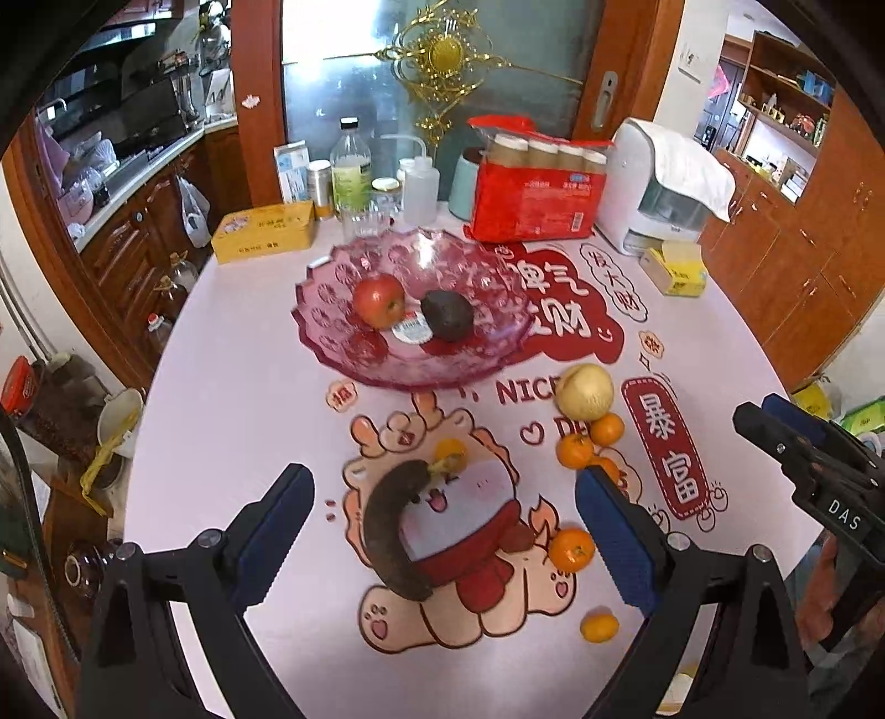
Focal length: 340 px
A string stretched from the yellow round fruit at (585,390) to the yellow tissue pack at (678,269) would measure 0.45m.
The range from the camera to the dark avocado is 0.38m.
The range from the camera to the white appliance is 0.48m.
The depth of the yellow box is 0.47m.
Measured across, the red apple comes to 0.06m.
